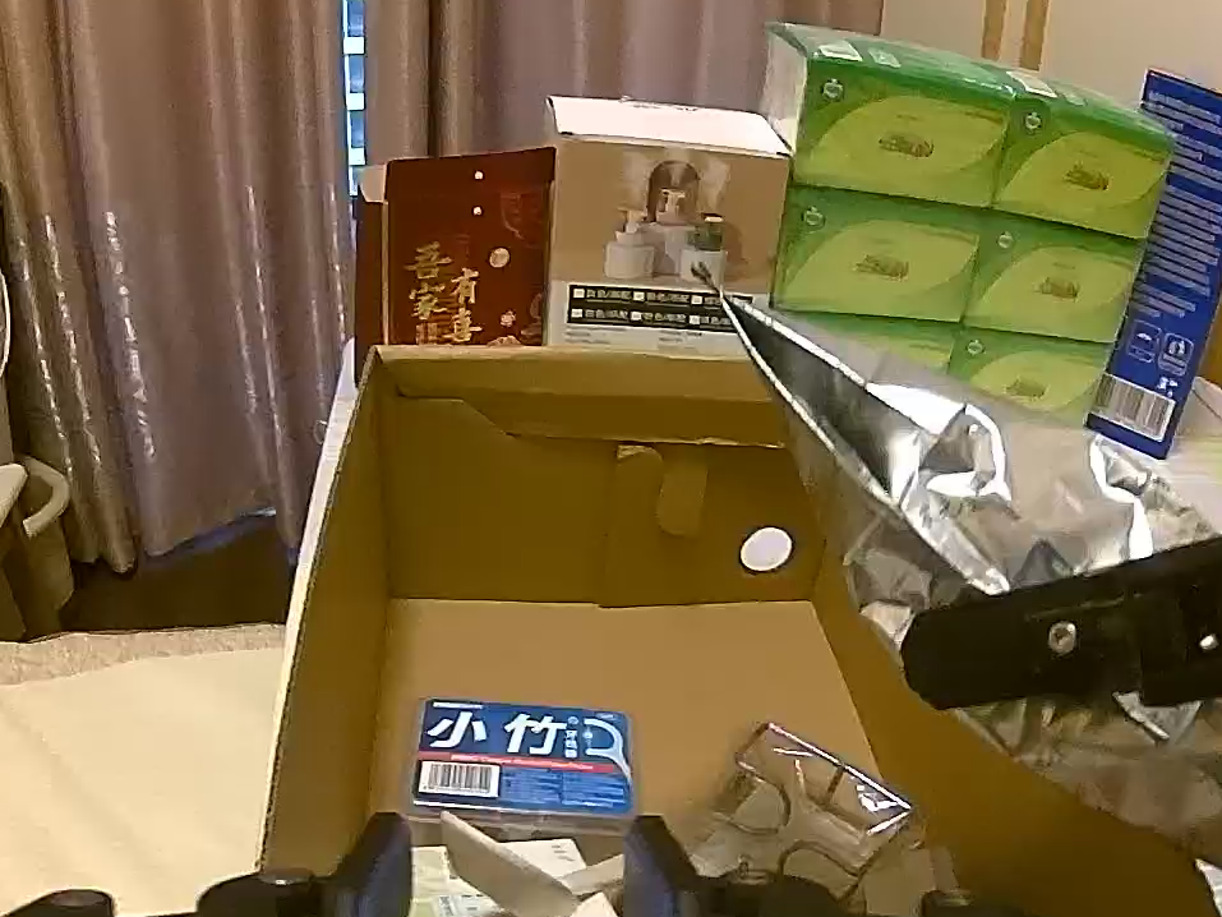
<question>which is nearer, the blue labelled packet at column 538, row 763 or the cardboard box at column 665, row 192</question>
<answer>The blue labelled packet, by the look of it.</answer>
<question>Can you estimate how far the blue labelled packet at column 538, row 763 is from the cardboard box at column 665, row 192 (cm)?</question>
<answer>Close to 33.2 centimetres.</answer>
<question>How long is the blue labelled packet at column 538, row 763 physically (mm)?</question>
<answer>My estimate is 76 millimetres.</answer>
